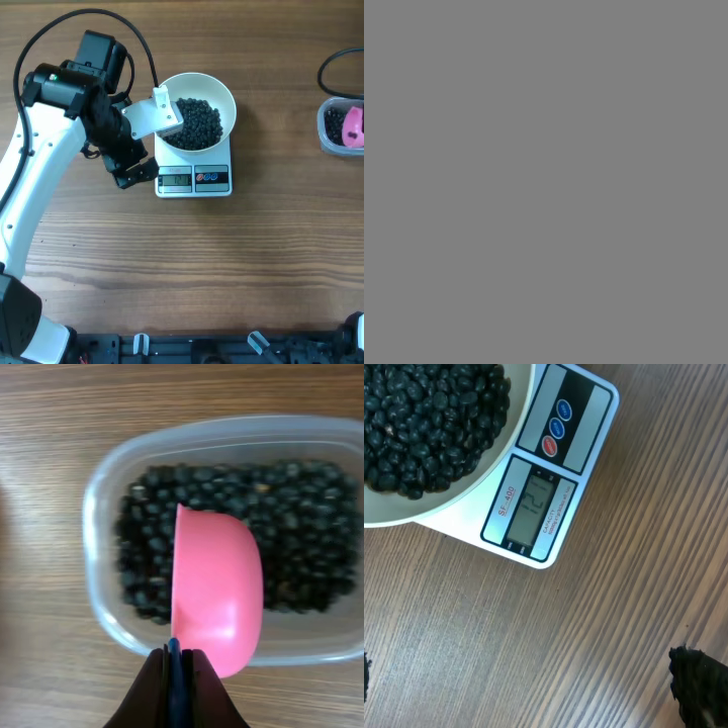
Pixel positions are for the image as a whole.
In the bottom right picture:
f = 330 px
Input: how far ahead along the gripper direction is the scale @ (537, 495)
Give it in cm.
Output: 17.3 cm
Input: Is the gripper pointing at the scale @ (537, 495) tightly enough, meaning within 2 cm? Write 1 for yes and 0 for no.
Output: 1
